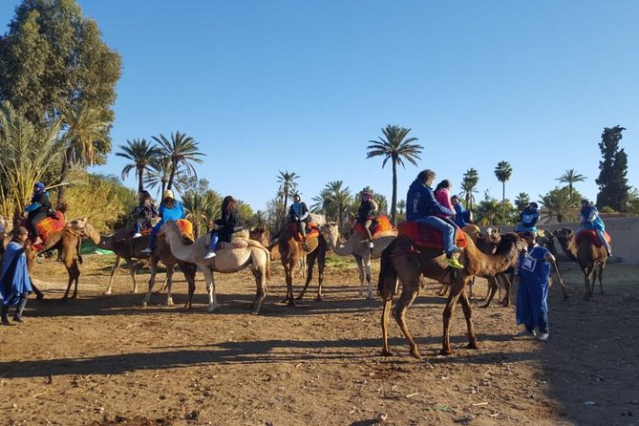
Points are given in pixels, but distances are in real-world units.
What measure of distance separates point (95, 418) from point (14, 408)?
1017mm

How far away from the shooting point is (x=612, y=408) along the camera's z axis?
16.5 ft

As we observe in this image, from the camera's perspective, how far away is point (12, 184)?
2378 centimetres

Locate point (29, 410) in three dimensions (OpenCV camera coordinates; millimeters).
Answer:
(-3107, 2111, 4934)

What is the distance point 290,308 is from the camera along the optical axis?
11133 mm

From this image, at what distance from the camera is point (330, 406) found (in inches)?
201

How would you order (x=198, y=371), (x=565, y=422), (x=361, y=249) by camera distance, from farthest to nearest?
(x=361, y=249), (x=198, y=371), (x=565, y=422)

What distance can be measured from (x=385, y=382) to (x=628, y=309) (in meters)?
8.04

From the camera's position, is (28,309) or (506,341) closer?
(506,341)

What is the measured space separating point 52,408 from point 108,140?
112ft

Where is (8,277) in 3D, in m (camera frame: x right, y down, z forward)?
(-6.05, 1.25, 8.96)

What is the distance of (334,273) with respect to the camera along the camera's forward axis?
751 inches

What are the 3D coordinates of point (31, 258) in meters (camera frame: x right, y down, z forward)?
(-6.69, 1.06, 10.73)

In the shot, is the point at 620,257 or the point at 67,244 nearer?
the point at 67,244

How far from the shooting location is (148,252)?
11.6 m

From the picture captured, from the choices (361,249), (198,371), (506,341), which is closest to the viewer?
(198,371)

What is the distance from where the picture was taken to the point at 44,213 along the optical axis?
11.2 m

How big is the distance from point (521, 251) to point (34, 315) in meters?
10.1

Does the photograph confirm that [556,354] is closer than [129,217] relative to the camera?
Yes

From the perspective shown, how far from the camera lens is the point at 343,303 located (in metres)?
11.9

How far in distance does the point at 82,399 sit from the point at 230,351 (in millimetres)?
2410

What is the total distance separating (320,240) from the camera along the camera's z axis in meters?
13.1

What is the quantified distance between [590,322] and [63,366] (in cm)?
974
